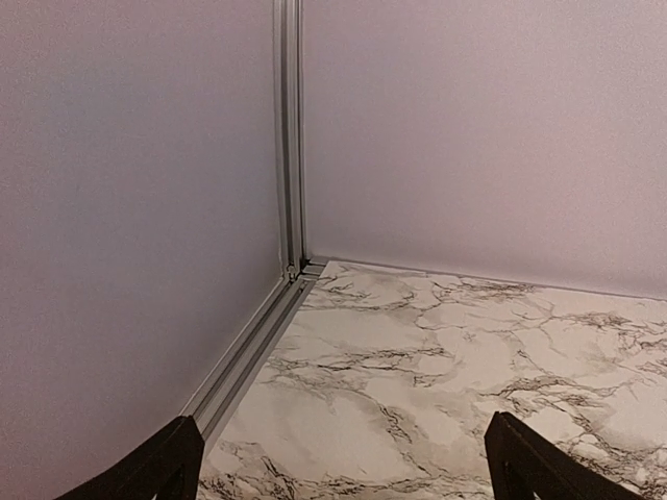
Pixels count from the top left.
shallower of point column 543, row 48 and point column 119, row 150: point column 119, row 150
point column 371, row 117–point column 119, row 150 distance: 326 mm
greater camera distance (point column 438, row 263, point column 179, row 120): point column 438, row 263
